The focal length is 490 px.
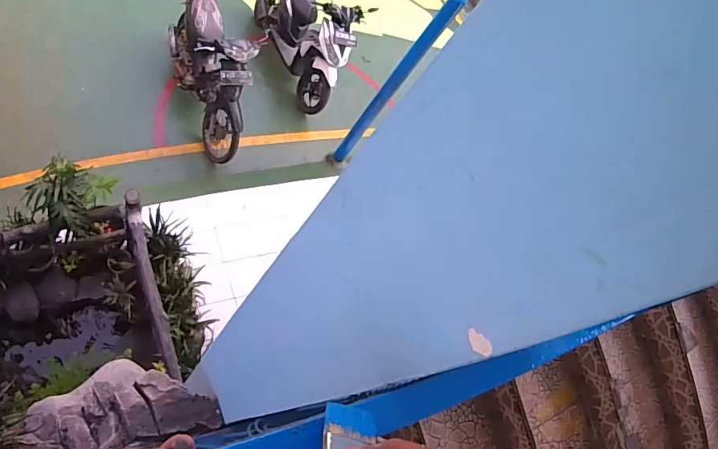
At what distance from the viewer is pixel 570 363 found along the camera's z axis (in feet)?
5.16

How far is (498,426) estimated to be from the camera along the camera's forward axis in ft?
5.02

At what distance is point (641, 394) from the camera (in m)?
1.52

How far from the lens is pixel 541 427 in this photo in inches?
56.87

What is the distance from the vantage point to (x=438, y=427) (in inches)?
57.59

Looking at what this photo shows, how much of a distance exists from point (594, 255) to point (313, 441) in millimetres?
292

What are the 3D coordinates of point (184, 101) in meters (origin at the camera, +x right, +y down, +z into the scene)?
(-1.845, -1.383, 5.007)

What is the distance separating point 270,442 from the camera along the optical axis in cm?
39.5

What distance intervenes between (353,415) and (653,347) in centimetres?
165.5

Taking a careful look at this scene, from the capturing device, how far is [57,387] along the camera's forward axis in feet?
7.24

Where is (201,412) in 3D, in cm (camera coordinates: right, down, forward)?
(-45.4, 53.7, 129.2)

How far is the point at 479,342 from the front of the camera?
345 millimetres

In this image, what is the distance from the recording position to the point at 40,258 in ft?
10.73

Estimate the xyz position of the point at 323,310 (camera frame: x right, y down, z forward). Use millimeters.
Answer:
(-42, 102, 577)
